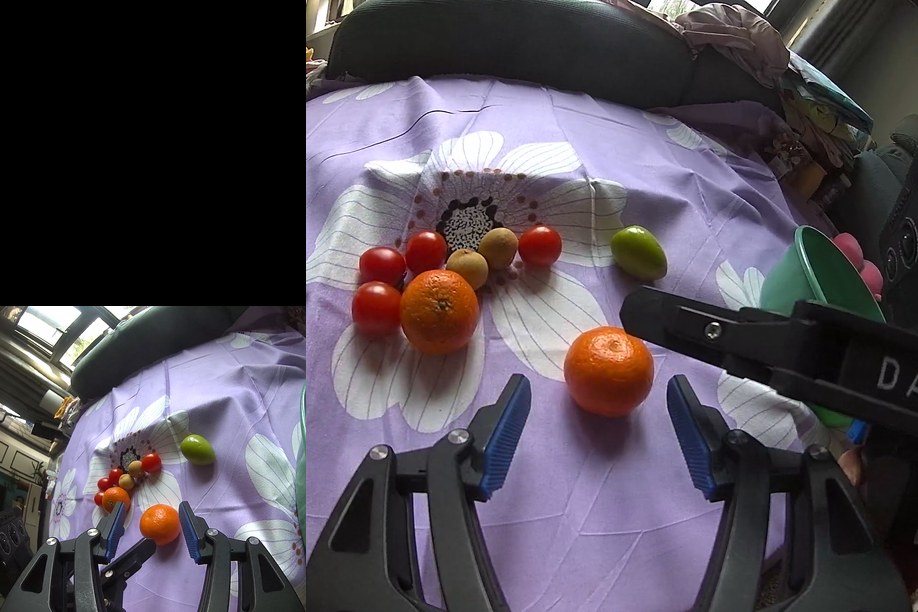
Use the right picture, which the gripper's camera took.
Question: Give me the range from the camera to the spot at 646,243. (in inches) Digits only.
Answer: 8

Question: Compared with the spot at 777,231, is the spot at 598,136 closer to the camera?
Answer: yes

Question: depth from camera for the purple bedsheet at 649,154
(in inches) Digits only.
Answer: 13

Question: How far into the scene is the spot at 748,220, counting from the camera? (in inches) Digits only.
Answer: 13

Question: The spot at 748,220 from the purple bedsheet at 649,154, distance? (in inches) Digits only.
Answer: 6

